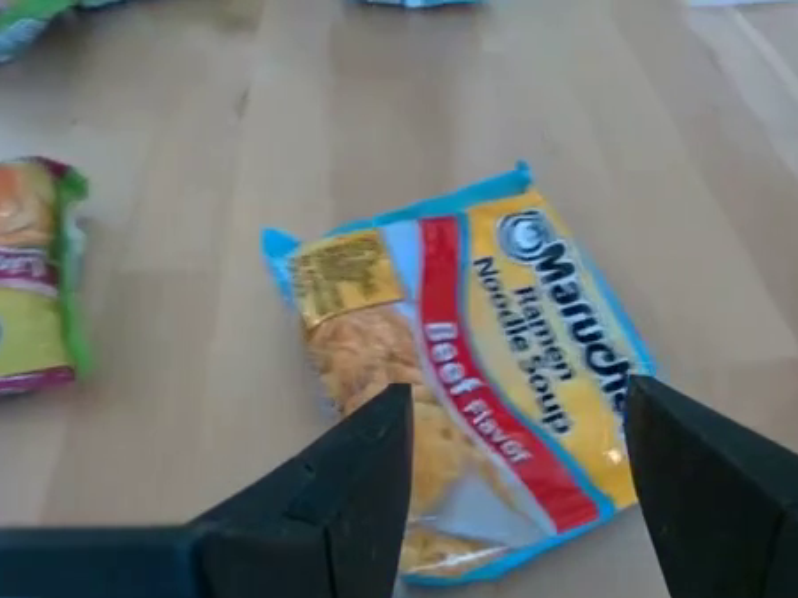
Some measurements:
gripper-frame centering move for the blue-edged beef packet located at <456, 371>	left 1.1cm and down 2.2cm
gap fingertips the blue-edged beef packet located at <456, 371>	7.0cm
